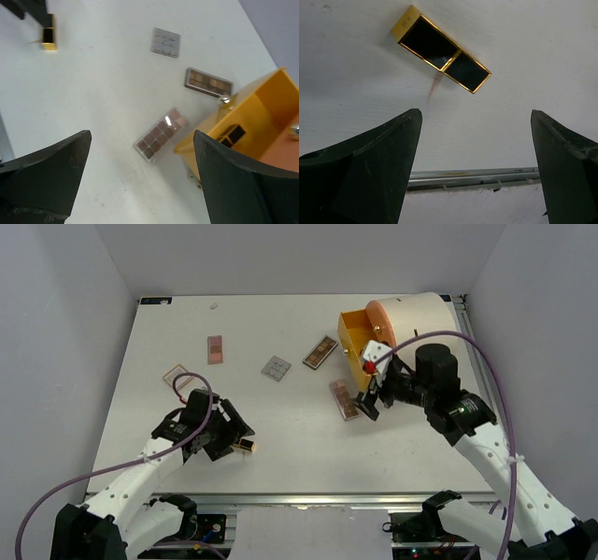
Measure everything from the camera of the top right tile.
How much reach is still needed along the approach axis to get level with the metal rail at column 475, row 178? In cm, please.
2.1 cm
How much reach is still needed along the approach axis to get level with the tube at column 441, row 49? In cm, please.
3.8 cm
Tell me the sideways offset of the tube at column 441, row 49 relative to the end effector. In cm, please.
2.3 cm to the left
